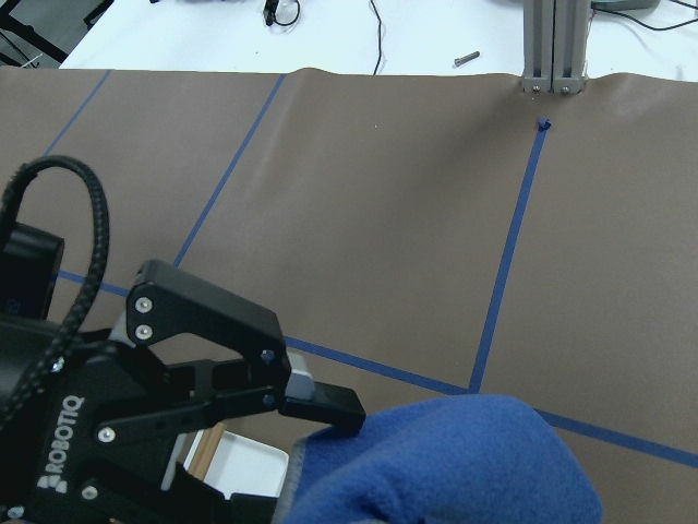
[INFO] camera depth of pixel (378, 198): 608 mm
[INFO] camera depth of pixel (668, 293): 450 mm
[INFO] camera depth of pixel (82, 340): 178 mm
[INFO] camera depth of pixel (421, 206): 582 mm
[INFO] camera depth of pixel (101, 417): 172 mm
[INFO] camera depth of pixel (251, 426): 510 mm
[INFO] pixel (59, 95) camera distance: 981 mm
